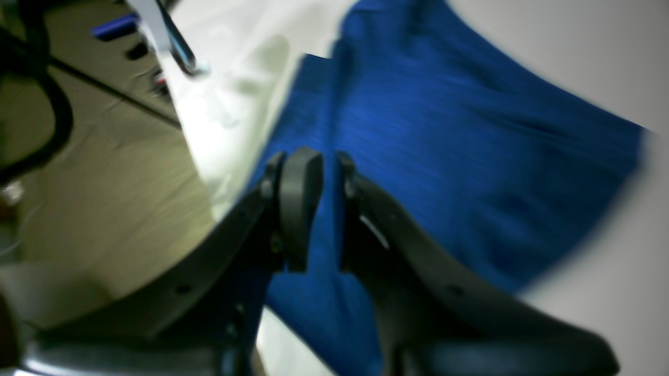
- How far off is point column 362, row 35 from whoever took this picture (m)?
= 0.232
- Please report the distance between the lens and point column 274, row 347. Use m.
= 0.209
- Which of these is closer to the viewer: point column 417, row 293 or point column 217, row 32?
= point column 417, row 293
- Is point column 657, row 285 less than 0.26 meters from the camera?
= Yep.
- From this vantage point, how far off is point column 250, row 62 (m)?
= 0.254
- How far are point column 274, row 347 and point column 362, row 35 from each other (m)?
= 0.251
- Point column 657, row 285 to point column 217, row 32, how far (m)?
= 0.369
